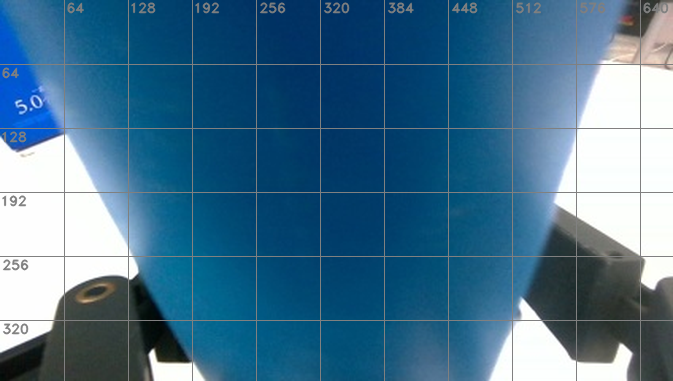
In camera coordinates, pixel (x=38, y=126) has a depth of 27.4 cm.
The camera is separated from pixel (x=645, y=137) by 21.3 cm.
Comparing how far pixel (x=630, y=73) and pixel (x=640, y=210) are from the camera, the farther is pixel (x=630, y=73).
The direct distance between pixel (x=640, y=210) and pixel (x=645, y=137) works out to 7.4 cm.
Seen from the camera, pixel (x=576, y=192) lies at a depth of 18.2 cm.
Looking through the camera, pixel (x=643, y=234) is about 15.9 cm away.
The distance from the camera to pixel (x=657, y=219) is 16.4 cm.
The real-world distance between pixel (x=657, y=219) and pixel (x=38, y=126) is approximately 41.2 cm.
